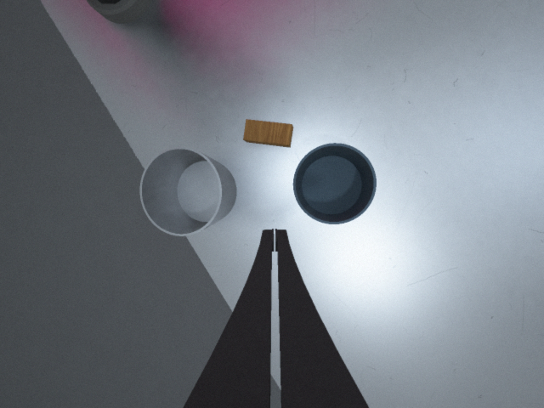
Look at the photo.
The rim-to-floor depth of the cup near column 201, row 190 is 6 centimetres.
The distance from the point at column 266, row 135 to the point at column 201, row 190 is 10 centimetres.
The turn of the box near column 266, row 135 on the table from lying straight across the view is 9°.
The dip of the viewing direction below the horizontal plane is 79°.
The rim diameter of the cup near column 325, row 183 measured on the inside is 7 centimetres.
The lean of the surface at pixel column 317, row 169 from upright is 90°.
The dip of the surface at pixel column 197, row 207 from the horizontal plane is 0°.
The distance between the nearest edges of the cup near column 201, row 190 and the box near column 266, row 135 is 4 centimetres.
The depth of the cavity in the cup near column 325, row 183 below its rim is 5 centimetres.
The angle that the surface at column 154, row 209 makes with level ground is 86°.
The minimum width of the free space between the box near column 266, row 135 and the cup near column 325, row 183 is 3 centimetres.
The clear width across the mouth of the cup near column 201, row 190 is 8 centimetres.
